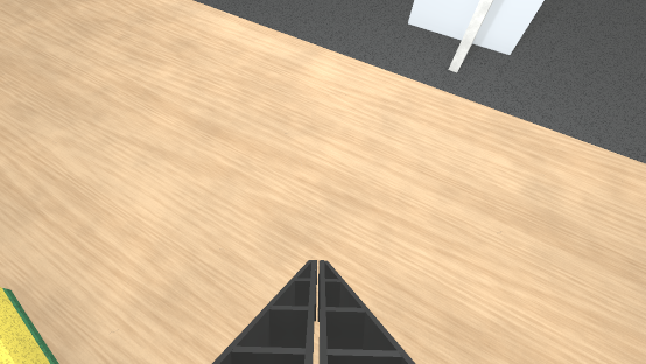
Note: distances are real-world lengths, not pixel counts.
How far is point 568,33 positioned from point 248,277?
2.28 meters

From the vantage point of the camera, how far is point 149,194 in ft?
0.75

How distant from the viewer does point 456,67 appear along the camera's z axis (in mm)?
1449

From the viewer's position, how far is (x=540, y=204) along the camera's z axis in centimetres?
23.9

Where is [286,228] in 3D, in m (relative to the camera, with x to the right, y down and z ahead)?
(-0.028, 0.035, 0.219)

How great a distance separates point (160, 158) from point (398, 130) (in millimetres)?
216

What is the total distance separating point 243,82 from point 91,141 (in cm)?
15.0

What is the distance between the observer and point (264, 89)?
0.992 ft

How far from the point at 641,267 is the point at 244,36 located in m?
0.42

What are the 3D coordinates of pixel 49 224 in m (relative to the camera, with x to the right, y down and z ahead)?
(-0.205, 0.032, 0.212)

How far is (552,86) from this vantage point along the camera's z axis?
143.9 cm

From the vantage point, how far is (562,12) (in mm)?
1837

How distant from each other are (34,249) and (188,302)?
0.12 m

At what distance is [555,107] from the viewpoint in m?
1.36

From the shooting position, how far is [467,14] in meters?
1.53

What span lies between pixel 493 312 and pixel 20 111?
1.436 ft

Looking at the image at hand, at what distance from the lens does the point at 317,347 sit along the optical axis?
177 millimetres

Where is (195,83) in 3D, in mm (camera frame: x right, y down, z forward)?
(-135, -103, 304)
